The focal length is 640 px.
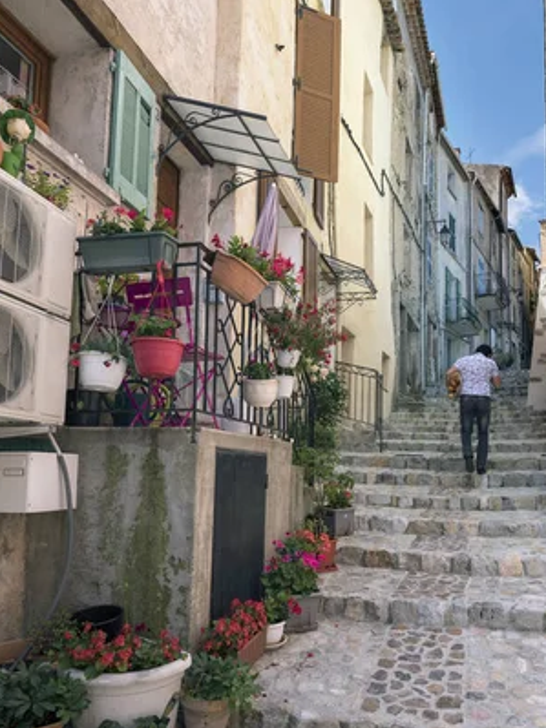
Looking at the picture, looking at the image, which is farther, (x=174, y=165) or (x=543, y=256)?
(x=543, y=256)

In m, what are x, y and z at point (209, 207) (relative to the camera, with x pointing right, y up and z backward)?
(-0.61, 1.51, -6.33)

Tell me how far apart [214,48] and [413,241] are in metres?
11.5

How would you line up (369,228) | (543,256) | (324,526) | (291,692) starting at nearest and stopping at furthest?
(291,692) → (324,526) → (369,228) → (543,256)

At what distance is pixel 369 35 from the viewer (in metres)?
12.9

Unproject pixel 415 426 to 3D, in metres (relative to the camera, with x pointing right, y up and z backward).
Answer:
(2.63, -1.15, -11.53)

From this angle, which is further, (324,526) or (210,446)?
(324,526)

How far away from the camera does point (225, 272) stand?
403cm

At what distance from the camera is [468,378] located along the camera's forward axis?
7677mm

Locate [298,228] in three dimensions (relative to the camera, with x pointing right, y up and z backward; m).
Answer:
(0.35, 1.76, -8.42)

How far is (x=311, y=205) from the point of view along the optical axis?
9435 mm

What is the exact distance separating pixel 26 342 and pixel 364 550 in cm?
354

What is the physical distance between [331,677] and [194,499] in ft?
4.14

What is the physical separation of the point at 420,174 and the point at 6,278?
16864 millimetres

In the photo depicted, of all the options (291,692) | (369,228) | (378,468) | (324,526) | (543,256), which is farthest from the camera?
(543,256)

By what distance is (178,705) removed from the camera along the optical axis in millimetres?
2994

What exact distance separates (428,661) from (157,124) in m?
4.45

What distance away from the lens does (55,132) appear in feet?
15.3

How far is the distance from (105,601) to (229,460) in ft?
3.32

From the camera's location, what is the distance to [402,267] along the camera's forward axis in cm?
1568

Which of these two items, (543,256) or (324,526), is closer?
(324,526)

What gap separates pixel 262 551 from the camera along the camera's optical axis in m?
4.34

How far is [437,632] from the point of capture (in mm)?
4070
